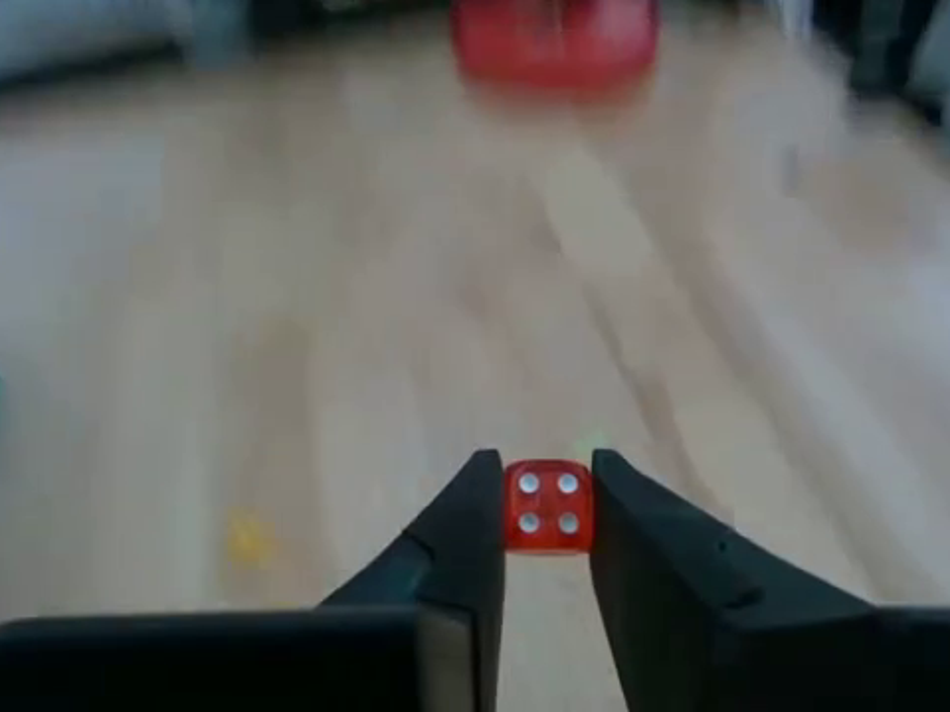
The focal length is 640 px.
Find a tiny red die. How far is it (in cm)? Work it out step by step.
Position in the image: (545, 503)
Edges: (549, 459), (549, 552)
Span in the image = 552 - 459 = 93 px
Actual span ≈ 1.4 cm
Depth = focal length * actual span / span in the image = 640 * 1.4 / 93 = 9.6 cm
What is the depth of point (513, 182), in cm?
37.4
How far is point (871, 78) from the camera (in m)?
0.404
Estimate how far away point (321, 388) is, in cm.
29.5
